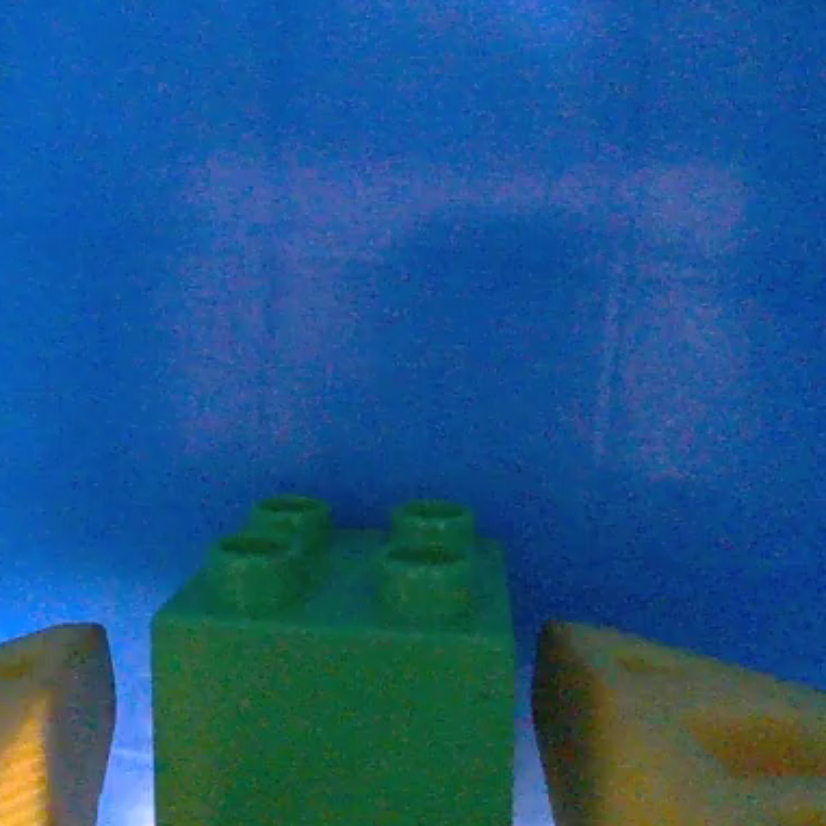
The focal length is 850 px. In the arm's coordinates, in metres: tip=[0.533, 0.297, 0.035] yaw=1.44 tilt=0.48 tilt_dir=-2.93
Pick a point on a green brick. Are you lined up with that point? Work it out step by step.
Green brick: at (334, 701)
Going straight down, the gripper lands at: (321, 666)
Gap right in the picture ≈ 0.005 m
Gap up in the picture ≈ 0.005 m (measured in the arm's xy plane; from this camera angle, the point appears below the landing spot)
Picture right, in the arm's axes = (cos(yaw), sin(yaw)) = (cos(1.44), sin(1.44)) = (0.130, 0.991)
Picture up, in the arm's axes = (-sin(yaw), cos(yaw)) = (-0.991, 0.130)
Move = gap right * picture right + gap up * picture up = 0.005 * (0.130, 0.991) + 0.005 * (-0.991, 0.130) = (-0.004, 0.006) m
Goal = tip + move = (0.533, 0.297) + (-0.004, 0.006) = (0.529, 0.303) m
Length of the move = sqrt((-0.004)^2 + 0.006^2) = 0.007 m
Lined up (within 0.02 m)? 0.007 < 0.02, so yes
